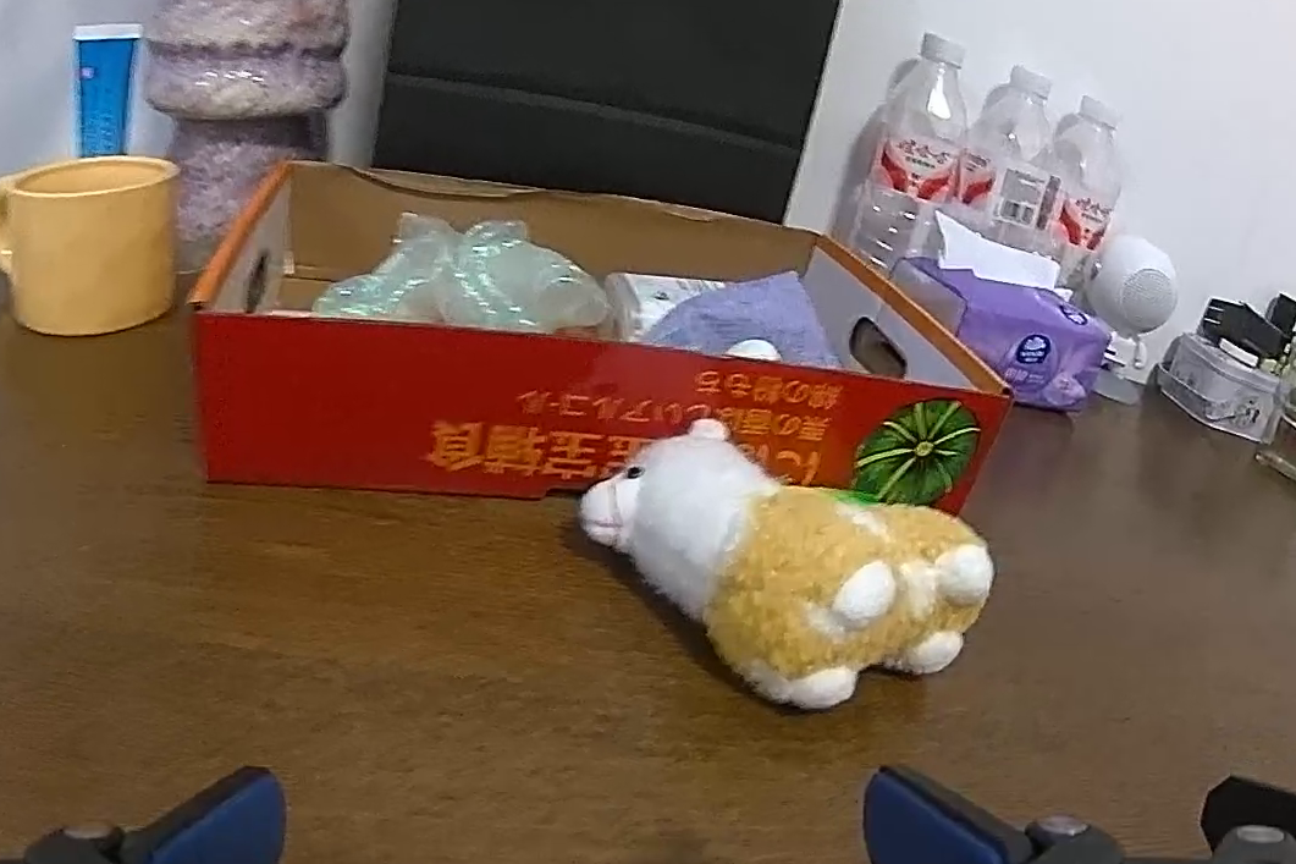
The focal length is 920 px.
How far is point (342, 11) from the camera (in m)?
0.49
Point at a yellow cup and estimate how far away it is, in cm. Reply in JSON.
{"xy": [80, 238], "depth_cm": 38.8}
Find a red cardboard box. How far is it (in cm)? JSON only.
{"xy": [303, 399], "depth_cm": 31.4}
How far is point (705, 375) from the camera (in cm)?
33.2
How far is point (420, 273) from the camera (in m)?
0.42
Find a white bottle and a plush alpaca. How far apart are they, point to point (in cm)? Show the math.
White bottle: pixel (914, 172), depth ≈ 57.6 cm
Plush alpaca: pixel (805, 585), depth ≈ 25.5 cm
Gap across the image ≈ 32.8 cm
Depth gap = 57.6 - 25.5 = 32.1 cm
Distance = √(gap across the image² + depth gap²) = √(32.8² + 32.1²) = 45.9 cm
